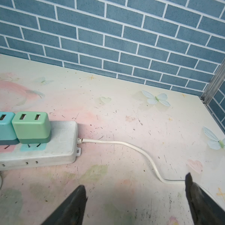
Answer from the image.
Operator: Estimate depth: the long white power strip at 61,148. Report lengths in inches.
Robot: It's 9.2 in away.
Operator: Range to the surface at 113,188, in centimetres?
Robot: Roughly 21.8 cm from the viewpoint.
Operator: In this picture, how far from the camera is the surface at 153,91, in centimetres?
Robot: I'd estimate 49.2 cm.
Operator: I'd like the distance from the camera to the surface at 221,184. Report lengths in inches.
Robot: The depth is 9.1 in.
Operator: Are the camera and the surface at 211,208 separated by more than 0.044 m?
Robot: Yes
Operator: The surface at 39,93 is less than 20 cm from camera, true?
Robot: No
